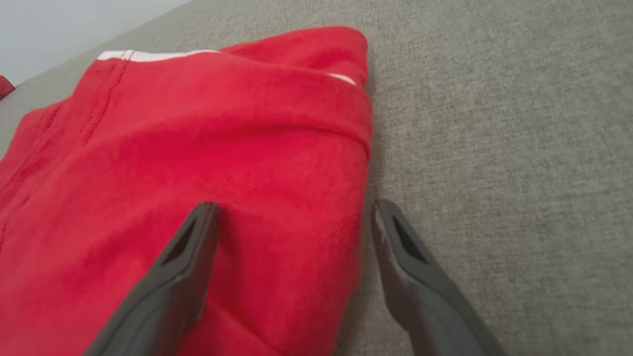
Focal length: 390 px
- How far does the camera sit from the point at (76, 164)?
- Its depth is about 13.2 cm.
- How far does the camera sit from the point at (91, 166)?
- It's 13.0 cm away.
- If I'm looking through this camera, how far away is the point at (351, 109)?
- 11.9 cm from the camera.
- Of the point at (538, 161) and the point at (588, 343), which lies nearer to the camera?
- The point at (588, 343) is nearer the lens.
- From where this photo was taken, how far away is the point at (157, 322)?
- 7.0 cm, roughly.
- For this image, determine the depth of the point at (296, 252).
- I'd say 10.2 cm.
